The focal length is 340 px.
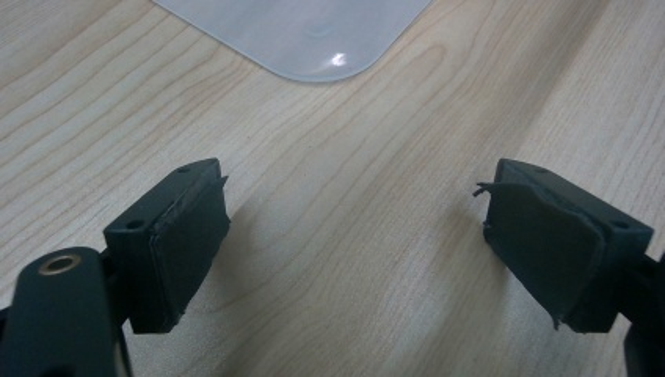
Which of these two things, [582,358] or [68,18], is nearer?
[582,358]

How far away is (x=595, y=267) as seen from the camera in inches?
2.44

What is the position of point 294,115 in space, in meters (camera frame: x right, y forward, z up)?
(-0.014, 0.120, 0.026)

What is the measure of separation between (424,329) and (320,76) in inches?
3.62

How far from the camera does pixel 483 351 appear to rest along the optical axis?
8.9cm

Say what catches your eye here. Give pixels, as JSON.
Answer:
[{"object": "clear bin", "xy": [306, 36]}]

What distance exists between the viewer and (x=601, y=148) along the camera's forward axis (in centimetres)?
11.5

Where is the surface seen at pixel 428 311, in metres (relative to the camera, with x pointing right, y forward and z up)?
(0.026, 0.093, -0.034)

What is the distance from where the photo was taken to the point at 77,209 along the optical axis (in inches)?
4.16

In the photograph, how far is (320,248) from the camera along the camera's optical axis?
0.10 meters

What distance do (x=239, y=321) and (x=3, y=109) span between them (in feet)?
0.38

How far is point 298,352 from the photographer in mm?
89

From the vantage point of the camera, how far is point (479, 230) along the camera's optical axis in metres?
0.10

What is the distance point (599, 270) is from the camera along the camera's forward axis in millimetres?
62

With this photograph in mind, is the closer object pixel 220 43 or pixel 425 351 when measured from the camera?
pixel 425 351

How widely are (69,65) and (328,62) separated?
99 mm

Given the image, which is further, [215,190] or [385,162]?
[385,162]
